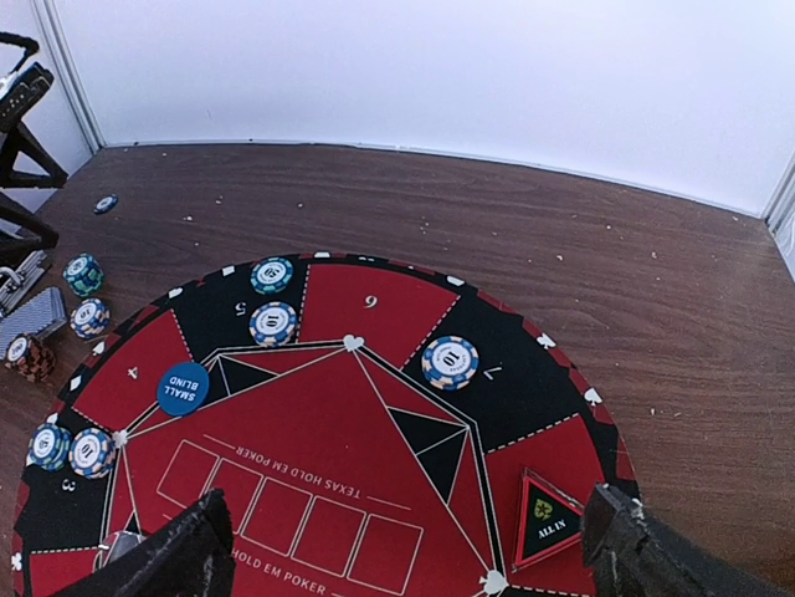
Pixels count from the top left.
1. Determine the physical width of the chip at (451, 360).
1: 1.6 inches
2: 1.0 inches
1: 1.6 inches
2. How far does the chip at (451, 360) sit from the blue button at (183, 388)?
1: 5.7 inches
2: 12.0 inches
3: 8.3 inches
3: 8.3 inches
